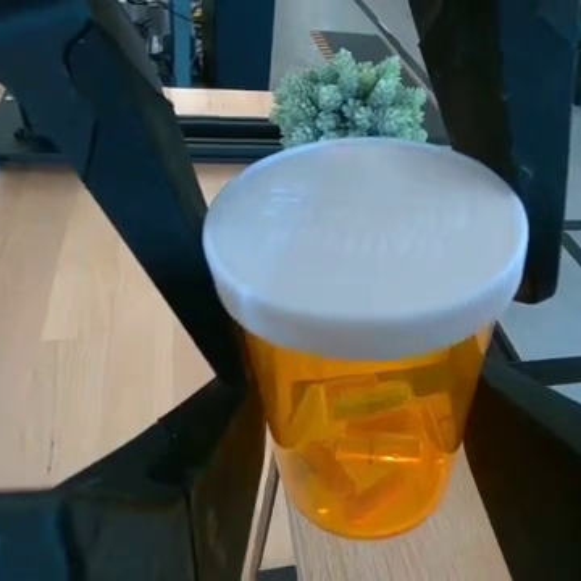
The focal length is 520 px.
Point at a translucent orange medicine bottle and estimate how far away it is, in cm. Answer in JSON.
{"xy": [367, 228], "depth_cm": 8.2}
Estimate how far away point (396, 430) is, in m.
0.089
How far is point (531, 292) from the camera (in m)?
0.098
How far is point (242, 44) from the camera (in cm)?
207.7
